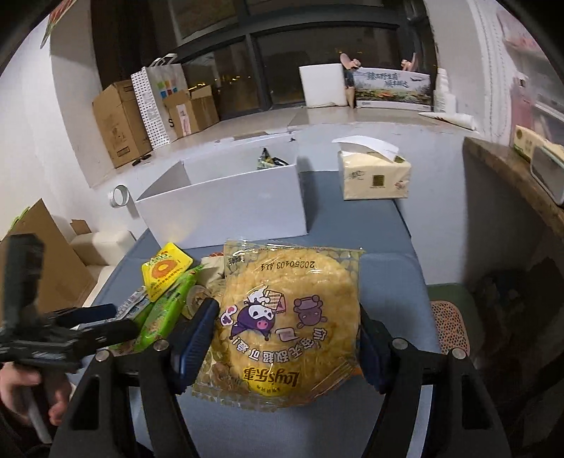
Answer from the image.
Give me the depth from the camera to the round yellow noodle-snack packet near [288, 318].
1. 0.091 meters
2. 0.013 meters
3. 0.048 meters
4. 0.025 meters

1.

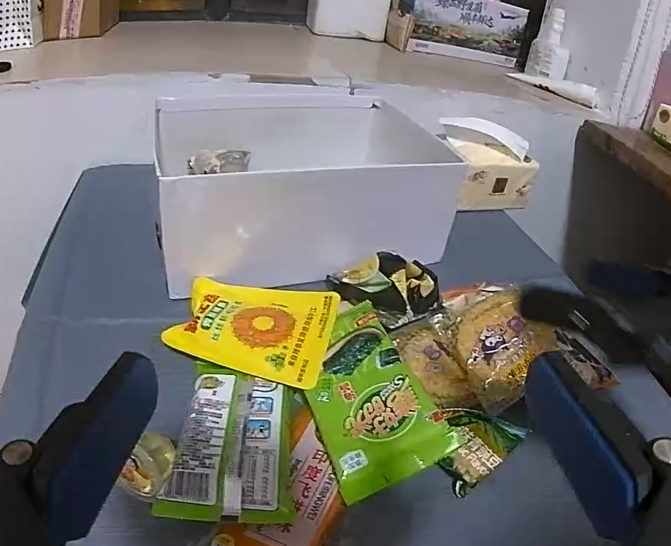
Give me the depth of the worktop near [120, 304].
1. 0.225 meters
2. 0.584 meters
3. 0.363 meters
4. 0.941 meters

3.

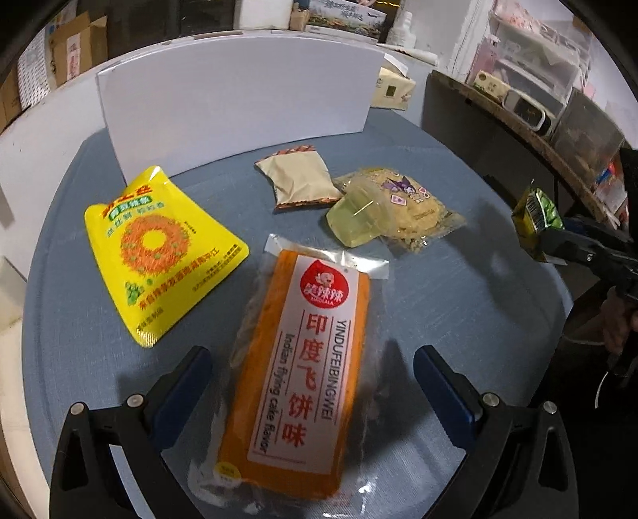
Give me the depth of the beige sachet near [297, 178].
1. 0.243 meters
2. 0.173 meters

2.

